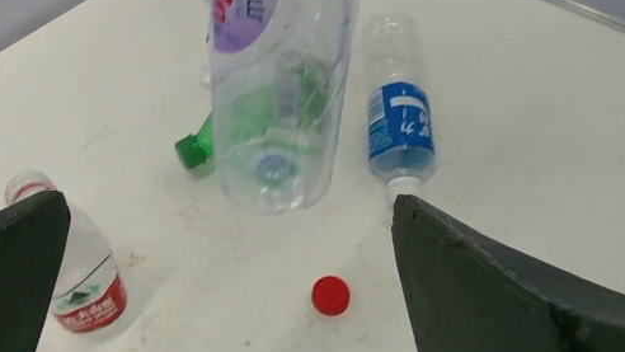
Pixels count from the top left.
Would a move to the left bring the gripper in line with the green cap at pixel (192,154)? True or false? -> true
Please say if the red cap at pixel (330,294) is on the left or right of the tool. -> right
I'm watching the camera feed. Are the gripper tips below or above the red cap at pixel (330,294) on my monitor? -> above
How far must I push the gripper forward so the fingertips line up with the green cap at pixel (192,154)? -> 24.5 centimeters
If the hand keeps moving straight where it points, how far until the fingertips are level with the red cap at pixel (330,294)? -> 11.3 centimeters
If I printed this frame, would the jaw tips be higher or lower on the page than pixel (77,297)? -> higher
